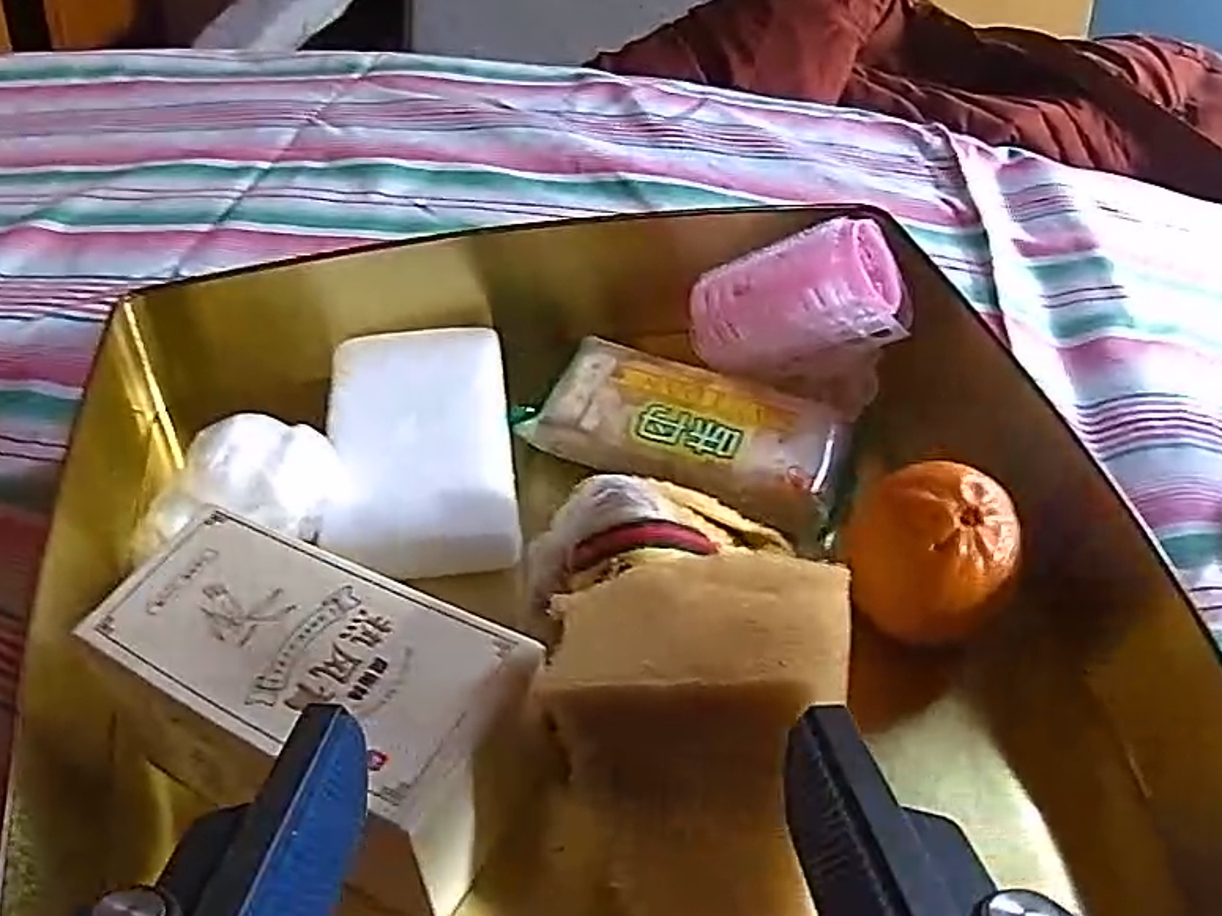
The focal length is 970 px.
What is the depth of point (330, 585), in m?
0.209
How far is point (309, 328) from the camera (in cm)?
32.3
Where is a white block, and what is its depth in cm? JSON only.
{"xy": [423, 451], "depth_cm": 28.8}
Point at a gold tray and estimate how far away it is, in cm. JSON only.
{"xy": [1145, 626], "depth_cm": 22.1}
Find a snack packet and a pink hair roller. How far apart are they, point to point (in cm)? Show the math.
Snack packet: pixel (689, 437), depth ≈ 29.1 cm
Pink hair roller: pixel (801, 294), depth ≈ 28.9 cm
Difference across the image ≈ 5.6 cm
Depth difference = 29.1 − 28.9 = 0.2 cm
Distance = √(difference across the image² + depth difference²) = √(5.6² + 0.2²) = 5.6 cm
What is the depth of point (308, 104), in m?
0.512
